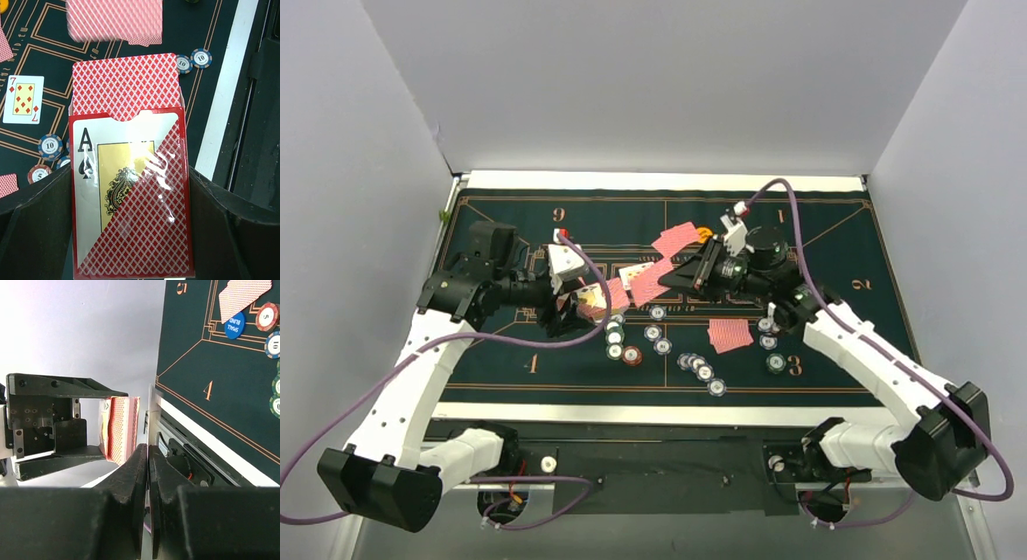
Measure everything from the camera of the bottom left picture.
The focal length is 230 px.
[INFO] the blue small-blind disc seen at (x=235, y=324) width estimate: 4 cm
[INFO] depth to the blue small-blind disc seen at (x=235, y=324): 41 cm
